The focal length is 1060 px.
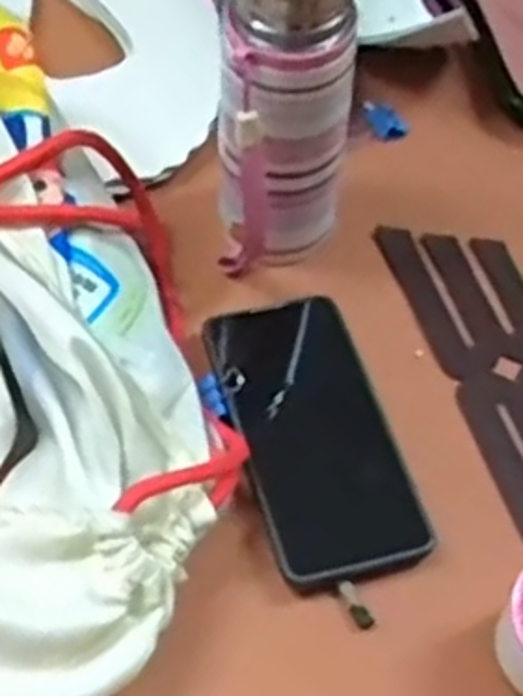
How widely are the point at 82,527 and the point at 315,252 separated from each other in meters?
0.243

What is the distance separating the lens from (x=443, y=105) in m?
0.694

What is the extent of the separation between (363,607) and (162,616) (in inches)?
3.92

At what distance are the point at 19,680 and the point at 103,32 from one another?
455 millimetres

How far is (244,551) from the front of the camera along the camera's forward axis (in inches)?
20.54

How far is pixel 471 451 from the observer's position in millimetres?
549

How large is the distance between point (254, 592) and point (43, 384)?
0.142 m

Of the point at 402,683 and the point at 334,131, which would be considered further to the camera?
the point at 334,131

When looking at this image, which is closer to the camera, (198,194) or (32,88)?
(32,88)

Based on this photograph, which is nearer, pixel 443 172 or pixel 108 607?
pixel 108 607

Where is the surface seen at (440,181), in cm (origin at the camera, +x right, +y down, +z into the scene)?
(11.2, -10.4, 67.4)

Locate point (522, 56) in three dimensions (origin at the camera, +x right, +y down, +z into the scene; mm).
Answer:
(166, -185, 692)

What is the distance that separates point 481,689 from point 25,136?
34.9 centimetres

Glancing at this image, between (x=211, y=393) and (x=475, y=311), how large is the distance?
0.527ft

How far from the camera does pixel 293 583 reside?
50.4 centimetres

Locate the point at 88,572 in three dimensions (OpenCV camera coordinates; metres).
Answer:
(-0.076, 0.098, 0.457)

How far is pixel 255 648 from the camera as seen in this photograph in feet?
1.613

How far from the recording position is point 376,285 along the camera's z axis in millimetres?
610

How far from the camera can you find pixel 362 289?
60.5cm

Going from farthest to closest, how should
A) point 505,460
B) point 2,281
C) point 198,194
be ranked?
point 198,194, point 505,460, point 2,281

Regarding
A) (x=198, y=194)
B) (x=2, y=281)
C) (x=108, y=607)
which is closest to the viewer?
(x=108, y=607)

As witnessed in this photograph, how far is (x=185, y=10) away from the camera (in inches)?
28.08

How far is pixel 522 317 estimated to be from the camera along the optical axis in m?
0.603
